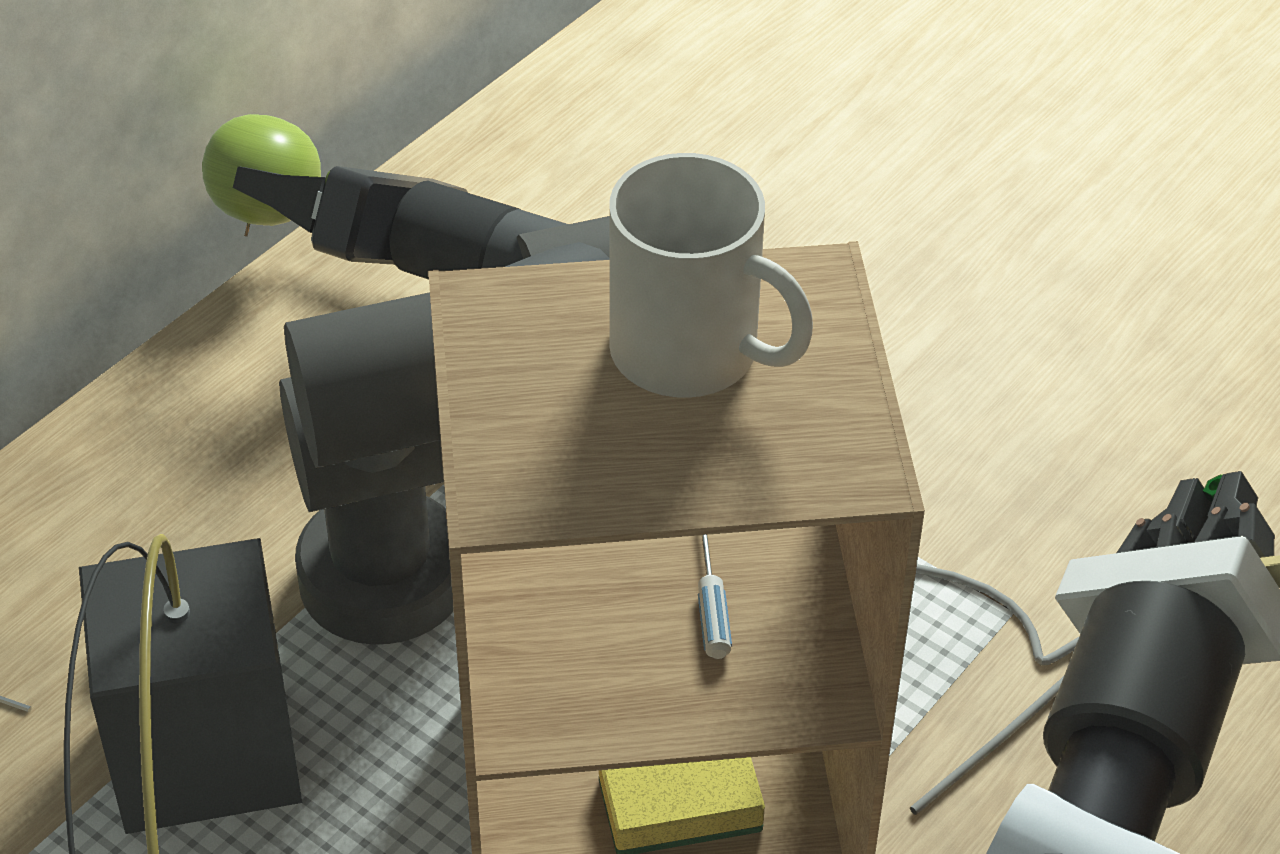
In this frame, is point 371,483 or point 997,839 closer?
point 997,839

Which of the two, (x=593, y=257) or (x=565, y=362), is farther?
(x=593, y=257)

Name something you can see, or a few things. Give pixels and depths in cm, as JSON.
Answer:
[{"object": "sponge", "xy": [681, 804], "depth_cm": 147.3}, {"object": "screwdriver", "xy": [713, 611], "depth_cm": 135.1}]

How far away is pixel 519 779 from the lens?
1517 millimetres

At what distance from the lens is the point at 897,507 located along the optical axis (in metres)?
1.176

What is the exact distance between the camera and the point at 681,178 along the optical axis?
121.2cm

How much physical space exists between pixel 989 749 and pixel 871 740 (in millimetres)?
244

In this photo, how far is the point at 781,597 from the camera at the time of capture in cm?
137.7

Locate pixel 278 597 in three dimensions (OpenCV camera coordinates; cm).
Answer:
(-23.6, 11.1, 161.9)

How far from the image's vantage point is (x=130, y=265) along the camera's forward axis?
181.5 cm

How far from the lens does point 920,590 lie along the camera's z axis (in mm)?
1626

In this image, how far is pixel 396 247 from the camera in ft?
5.543

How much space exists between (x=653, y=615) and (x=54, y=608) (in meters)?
0.458

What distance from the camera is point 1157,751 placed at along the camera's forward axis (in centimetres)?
109.1

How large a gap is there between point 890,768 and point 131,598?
18.63 inches

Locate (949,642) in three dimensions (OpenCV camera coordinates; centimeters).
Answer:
(20.0, 13.9, 159.8)

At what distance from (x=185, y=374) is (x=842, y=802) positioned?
588 mm

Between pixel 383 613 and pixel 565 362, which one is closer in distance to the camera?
pixel 565 362
